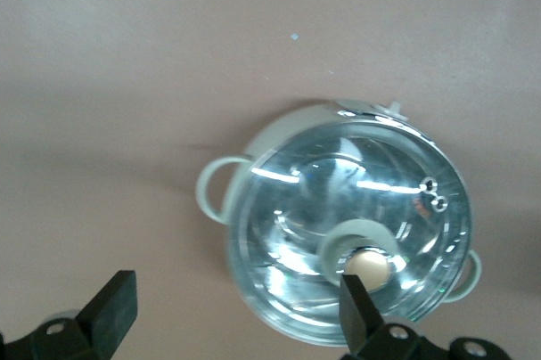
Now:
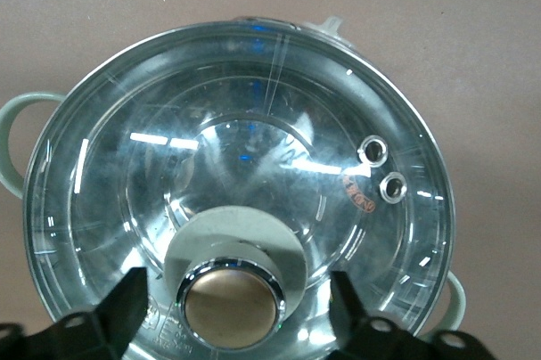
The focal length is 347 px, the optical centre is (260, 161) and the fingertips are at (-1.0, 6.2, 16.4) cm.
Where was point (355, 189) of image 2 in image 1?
[420, 206]
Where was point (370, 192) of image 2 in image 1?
[428, 207]
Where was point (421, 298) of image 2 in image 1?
[454, 266]
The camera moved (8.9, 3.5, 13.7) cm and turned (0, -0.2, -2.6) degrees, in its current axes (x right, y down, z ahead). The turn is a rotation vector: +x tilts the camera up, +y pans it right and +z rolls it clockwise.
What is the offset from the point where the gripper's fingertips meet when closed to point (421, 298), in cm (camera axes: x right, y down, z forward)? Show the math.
Match in image 1: (454, 266)
Lens distortion: small, but the shift is too small to rely on once the turn is undone
Estimated depth: about 19.5 cm
Right of the camera = (x - centre x) * depth / focal length = (421 - 260) * 19.5 / 347 = 9.0 cm
Down from the camera = (y - centre y) * depth / focal length = (298 - 161) * 19.5 / 347 = 7.7 cm
From the fingertips = (right, down, depth) - fingertips = (9.0, 7.7, 19.5) - (-1.0, 6.2, 16.4) = (10.0, 1.5, 3.1) cm
Between the fingers? no
